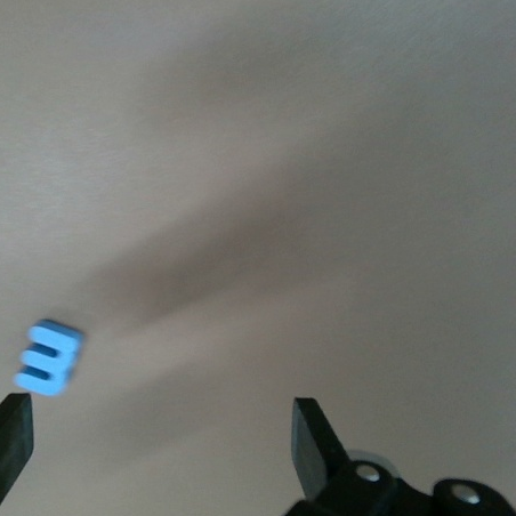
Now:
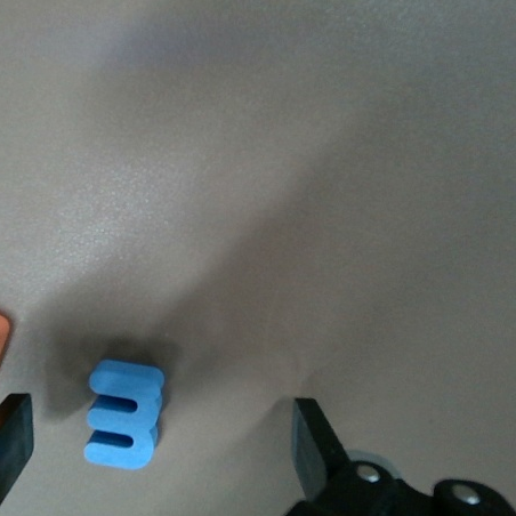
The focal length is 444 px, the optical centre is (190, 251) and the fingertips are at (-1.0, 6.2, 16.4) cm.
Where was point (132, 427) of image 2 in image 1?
[53, 367]
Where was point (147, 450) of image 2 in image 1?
[60, 384]
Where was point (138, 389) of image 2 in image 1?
[62, 343]
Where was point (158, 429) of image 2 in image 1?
[71, 372]
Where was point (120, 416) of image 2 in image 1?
[46, 358]
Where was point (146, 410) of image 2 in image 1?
[65, 358]
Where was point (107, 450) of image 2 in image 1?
[32, 379]
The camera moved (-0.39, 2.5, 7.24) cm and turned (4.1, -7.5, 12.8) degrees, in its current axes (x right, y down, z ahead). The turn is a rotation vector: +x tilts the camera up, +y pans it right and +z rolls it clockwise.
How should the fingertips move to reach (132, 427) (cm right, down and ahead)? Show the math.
Match in image 1: (53, 367)
Lens distortion: small, but the point shifts too little to triangulate reliably
Depth ≈ 15.0 cm
Right of the camera = (x - centre x) × depth / focal length = (132 - 190) × 15.0 / 444 = -2.0 cm
Down from the camera = (y - centre y) × depth / focal length = (427 - 251) × 15.0 / 444 = 5.9 cm
Offset = (right, down, depth) - fingertips = (-2.0, 5.9, 15.0) - (-1.0, 6.2, 16.4) = (-1.0, -0.3, -1.4) cm
Between the fingers? yes
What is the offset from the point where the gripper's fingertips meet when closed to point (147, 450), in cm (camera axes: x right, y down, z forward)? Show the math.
Match in image 1: (60, 384)
Lens distortion: small
Corrected for the turn = (60, 384) rotated by (-4.1, 7.5, -12.8) degrees = (154, 435)
Shift in y = 435 - 450 = -15 px
Pixels from centre = 435 - 251 = 184 px
Depth = (focal length × move down - pixels from centre × move ahead) / shift = (444 × 2.5 - 184 × 7.24) / (-15) = (1110 - 1332.16) / (-15) = -222.16 / (-15) = 14.8 cm
Right of the camera = (x - centre x) × depth / focal length = (147 - 190) × 14.8 / 444 = -1.4 cm
Down from the camera = (y - centre y) × depth / focal length = (450 - 251) × 14.8 / 444 = 6.6 cm
Offset = (right, down, depth) - fingertips = (-1.4, 6.6, 14.8) - (-1.0, 6.2, 16.4) = (-0.4, 0.4, -1.6) cm
Between the fingers? yes
